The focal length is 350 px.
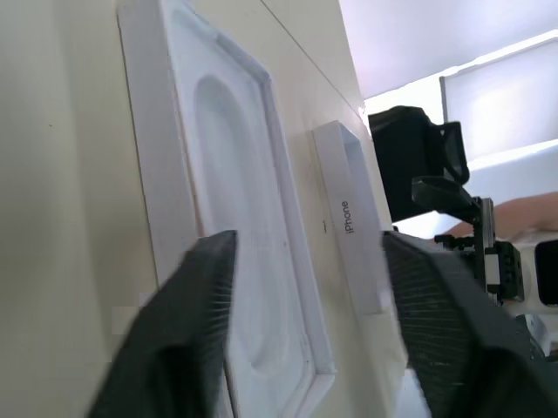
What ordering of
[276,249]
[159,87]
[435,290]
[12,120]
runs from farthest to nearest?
[276,249], [159,87], [12,120], [435,290]

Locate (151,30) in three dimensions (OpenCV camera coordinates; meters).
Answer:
(-0.049, -0.069, 0.129)

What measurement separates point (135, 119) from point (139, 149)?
0.012 metres

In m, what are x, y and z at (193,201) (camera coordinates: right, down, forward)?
(-0.029, -0.003, 0.118)

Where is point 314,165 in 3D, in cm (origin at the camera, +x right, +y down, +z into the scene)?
(3.5, -4.7, 34.4)

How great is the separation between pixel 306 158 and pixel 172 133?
0.708 feet

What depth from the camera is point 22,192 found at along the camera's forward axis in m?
0.090

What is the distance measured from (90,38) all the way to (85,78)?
0.018m

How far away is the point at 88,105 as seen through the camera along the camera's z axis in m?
0.115

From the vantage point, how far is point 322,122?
0.404 meters

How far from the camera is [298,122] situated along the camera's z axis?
0.333 meters

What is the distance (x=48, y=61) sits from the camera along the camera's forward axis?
0.106 m

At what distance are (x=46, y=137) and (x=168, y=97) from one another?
0.042 m

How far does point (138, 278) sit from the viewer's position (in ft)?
0.378

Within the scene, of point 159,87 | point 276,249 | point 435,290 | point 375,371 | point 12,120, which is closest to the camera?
point 435,290

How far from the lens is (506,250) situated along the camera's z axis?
0.775ft

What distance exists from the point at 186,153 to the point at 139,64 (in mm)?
43

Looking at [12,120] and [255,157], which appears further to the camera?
[255,157]

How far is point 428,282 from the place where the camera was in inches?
2.89

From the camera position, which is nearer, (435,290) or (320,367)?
(435,290)

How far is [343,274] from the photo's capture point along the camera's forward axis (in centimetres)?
33.8

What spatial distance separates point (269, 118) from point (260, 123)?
0.036ft

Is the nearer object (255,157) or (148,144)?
(148,144)
